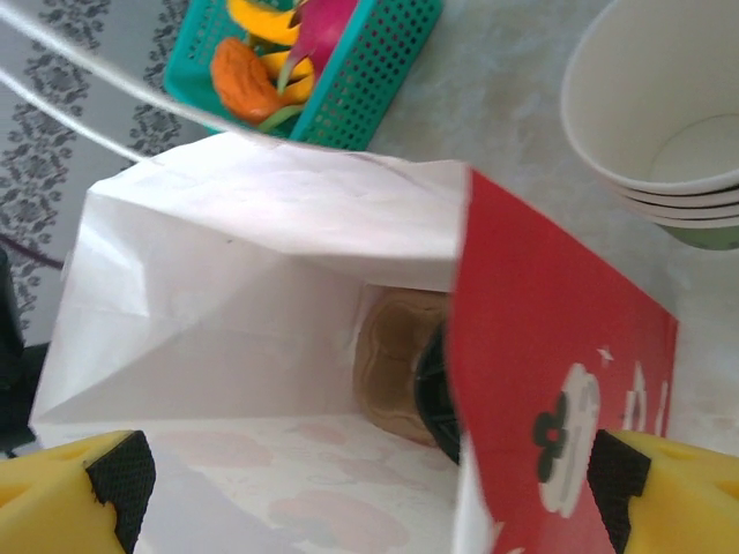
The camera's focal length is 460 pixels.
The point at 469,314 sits 7.9 cm from the camera.
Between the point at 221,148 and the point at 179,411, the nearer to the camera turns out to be the point at 221,148.
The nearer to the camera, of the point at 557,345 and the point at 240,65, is the point at 557,345.
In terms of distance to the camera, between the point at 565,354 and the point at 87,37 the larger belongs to the point at 87,37.
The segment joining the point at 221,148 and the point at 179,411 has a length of 16.8 cm.
